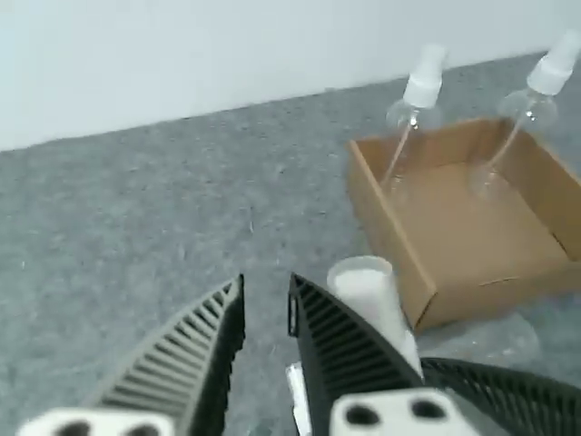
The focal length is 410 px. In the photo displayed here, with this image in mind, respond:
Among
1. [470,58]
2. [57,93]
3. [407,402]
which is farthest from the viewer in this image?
[470,58]

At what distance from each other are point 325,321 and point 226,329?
0.084 ft

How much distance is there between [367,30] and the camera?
41.7 cm

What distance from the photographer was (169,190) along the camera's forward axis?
0.34m

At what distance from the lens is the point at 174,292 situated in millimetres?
283

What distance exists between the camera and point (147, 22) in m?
0.35

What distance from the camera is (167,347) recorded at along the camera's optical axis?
9.4 cm

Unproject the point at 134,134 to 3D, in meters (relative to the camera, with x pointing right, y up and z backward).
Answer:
(-0.145, 0.081, -0.385)

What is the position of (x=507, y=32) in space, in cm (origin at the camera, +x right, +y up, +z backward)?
(25.2, 21.9, -47.4)

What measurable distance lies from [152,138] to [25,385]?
0.732 feet

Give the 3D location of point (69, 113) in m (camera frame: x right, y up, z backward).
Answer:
(-0.206, 0.101, -0.385)

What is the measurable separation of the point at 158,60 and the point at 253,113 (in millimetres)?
98

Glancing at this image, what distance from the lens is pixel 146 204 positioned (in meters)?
0.33

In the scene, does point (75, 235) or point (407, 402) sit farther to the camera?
point (75, 235)

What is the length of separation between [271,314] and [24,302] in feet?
0.56

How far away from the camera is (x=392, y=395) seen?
0.08 metres

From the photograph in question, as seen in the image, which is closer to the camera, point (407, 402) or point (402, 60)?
point (407, 402)

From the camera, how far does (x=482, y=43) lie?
1.556 ft

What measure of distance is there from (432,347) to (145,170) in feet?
0.87

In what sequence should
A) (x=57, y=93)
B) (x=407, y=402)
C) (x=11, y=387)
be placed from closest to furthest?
(x=407, y=402), (x=11, y=387), (x=57, y=93)

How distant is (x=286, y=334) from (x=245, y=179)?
13.9 centimetres

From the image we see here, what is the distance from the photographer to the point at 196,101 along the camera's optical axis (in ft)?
1.37

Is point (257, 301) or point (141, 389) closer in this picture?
point (141, 389)
